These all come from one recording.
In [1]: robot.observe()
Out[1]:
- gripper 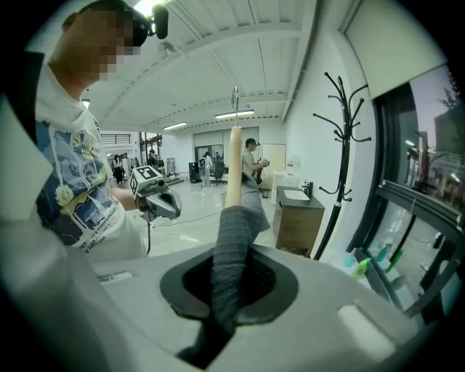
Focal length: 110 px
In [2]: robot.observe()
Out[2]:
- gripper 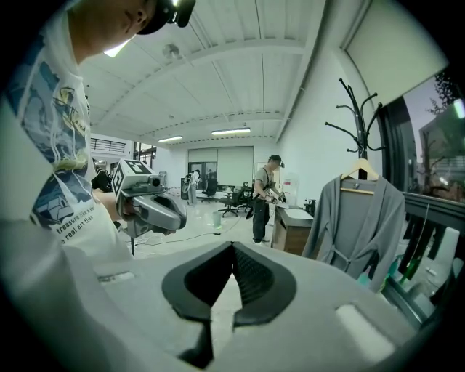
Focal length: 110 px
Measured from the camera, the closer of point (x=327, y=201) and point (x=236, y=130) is point (x=327, y=201).
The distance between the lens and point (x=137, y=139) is 366cm.
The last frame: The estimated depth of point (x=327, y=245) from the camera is 45cm.
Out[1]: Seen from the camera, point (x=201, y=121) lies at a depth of 417cm.
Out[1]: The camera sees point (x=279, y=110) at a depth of 327cm.
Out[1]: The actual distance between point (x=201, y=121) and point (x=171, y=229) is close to 429cm.
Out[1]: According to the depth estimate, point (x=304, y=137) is 172cm from the camera.
